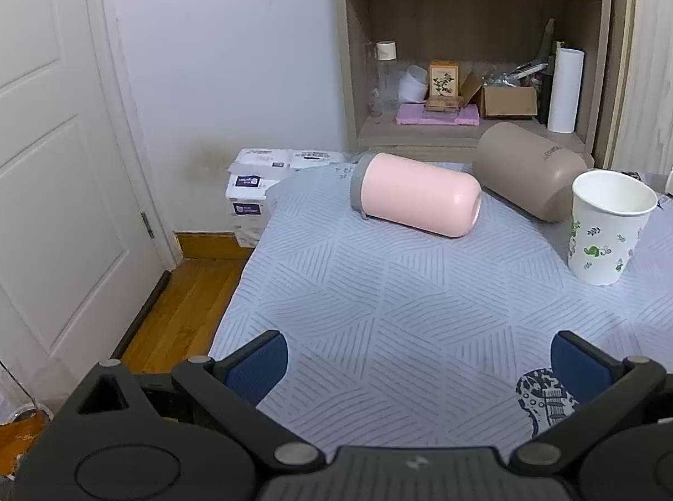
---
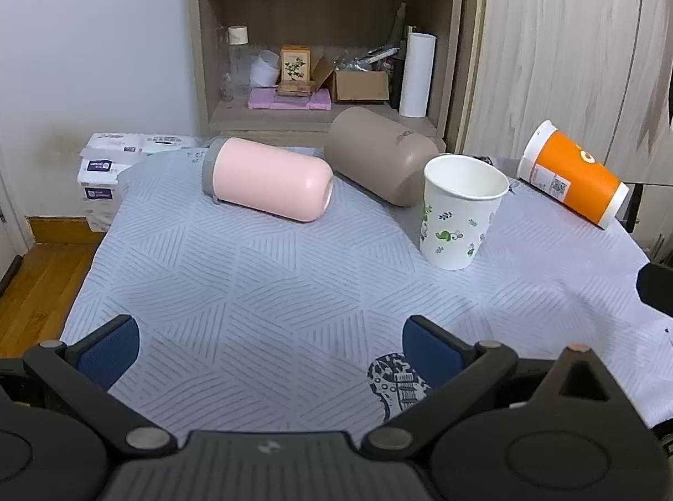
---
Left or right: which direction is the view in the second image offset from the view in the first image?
Right.
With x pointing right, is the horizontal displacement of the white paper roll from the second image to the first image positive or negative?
Positive.
